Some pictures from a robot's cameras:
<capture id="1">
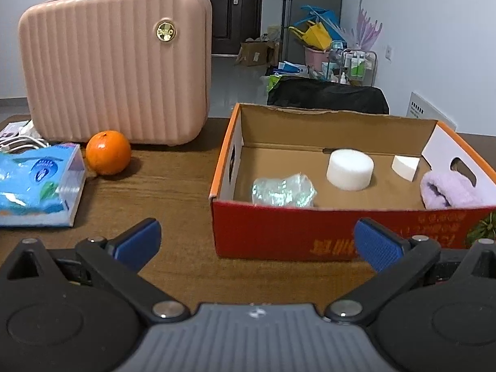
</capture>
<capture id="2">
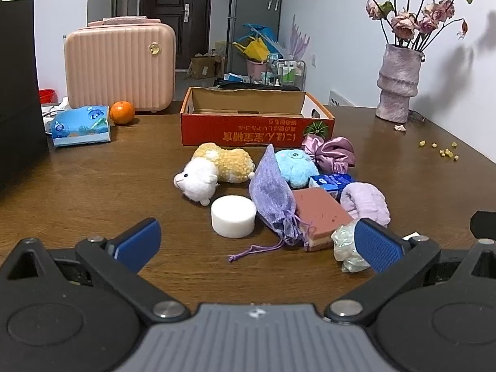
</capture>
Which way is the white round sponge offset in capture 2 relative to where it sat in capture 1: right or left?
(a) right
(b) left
b
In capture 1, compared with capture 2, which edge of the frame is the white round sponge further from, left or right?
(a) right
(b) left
b
